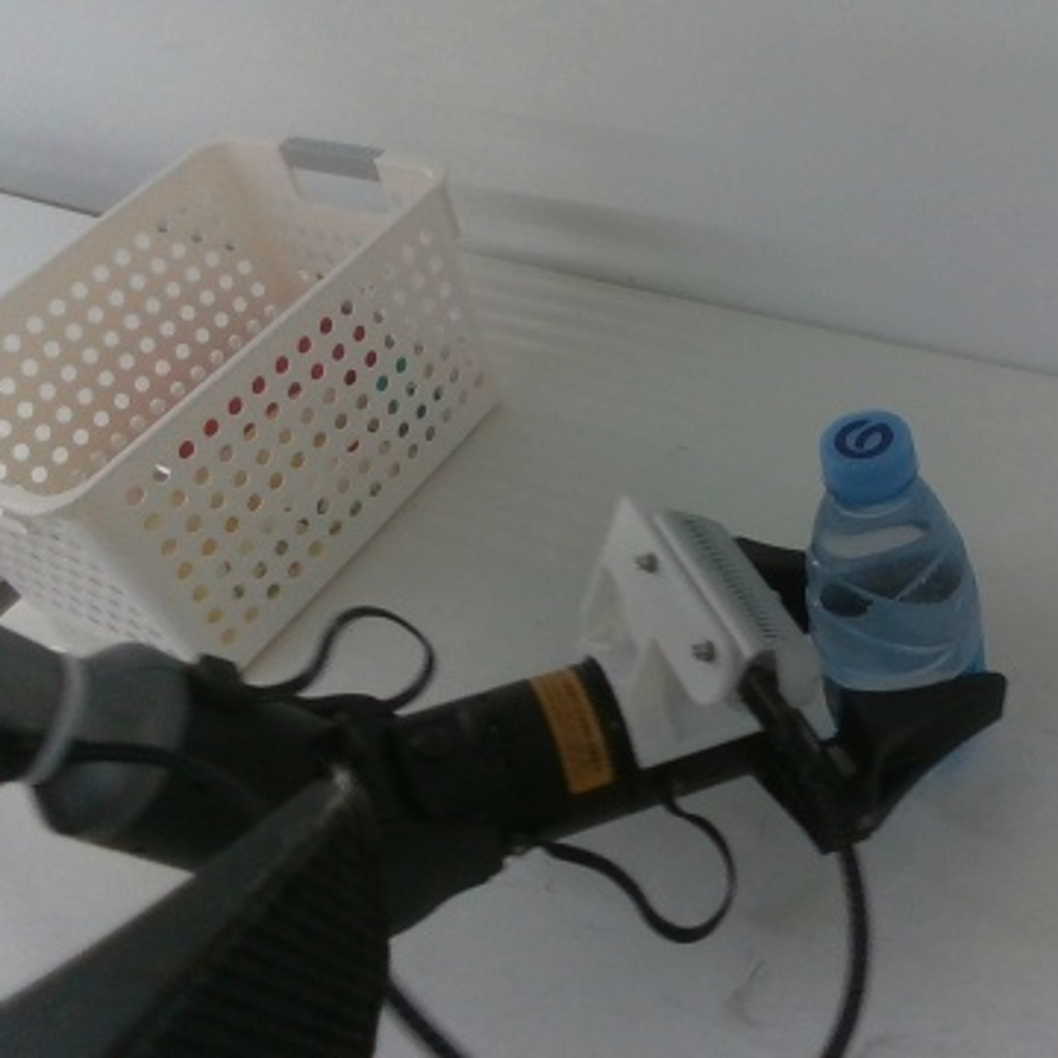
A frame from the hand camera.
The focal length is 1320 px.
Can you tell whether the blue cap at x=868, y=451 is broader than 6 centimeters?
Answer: no
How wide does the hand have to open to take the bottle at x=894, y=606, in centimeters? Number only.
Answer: 5.3
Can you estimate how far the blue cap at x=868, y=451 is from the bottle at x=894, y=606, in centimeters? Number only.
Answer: 5.8
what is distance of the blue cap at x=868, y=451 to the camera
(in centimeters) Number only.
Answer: 44.2
